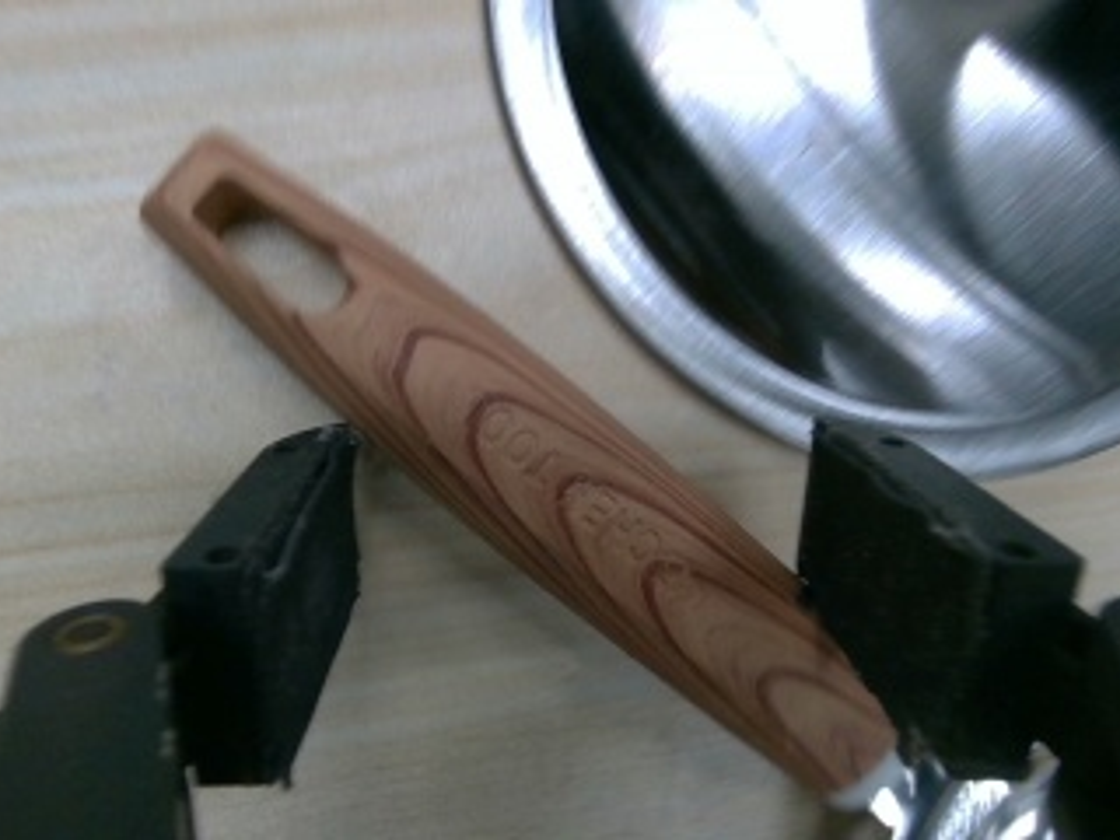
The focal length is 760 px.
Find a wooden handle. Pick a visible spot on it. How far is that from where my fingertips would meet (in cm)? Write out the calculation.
Where the fingertips would meet: at (583, 471), depth ≈ 11.4 cm
Wooden handle: at (519, 453), depth ≈ 9.9 cm
Forward = object depth - fingertip depth = 9.9 - 11.4 = -1.5 cm
Right of the fingertips ≈ -0.9 cm
Down from the fingertips ≈ -0.3 cm
Distance = √(forward² + right² + down²) = √((-1.5)² + (-0.9)² + (-0.3)²) = 1.8 cm
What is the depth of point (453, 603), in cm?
11.5
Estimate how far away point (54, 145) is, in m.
0.106
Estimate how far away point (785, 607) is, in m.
0.088
